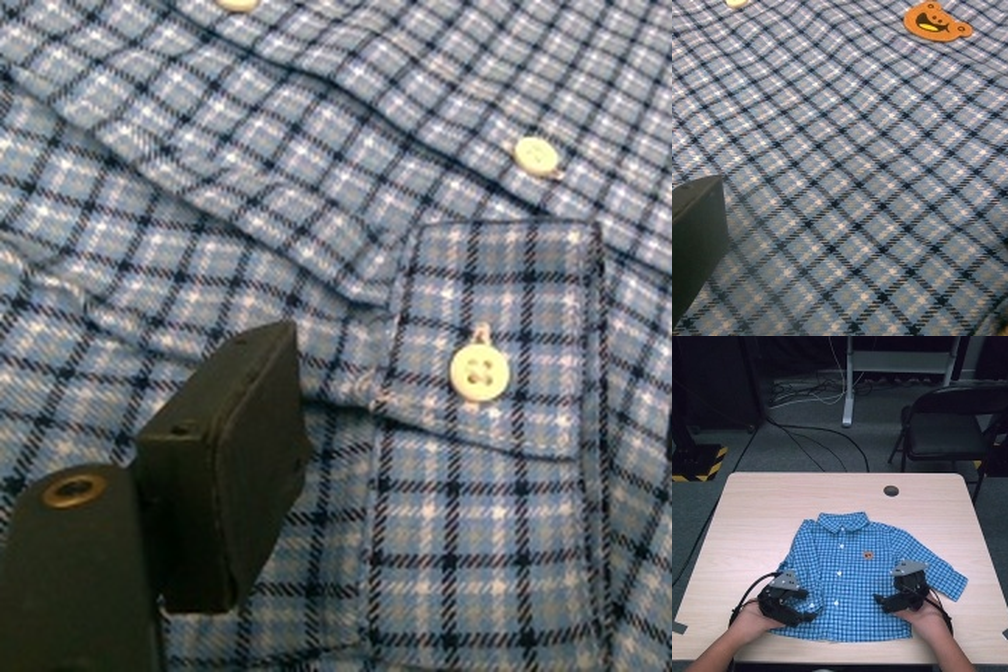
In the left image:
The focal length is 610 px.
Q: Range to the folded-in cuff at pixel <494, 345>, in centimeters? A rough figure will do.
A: 10 centimeters
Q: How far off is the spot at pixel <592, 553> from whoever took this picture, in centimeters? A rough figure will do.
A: 9 centimeters
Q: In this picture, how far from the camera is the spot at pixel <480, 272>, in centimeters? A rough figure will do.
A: 11 centimeters
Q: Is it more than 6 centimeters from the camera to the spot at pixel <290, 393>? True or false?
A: True
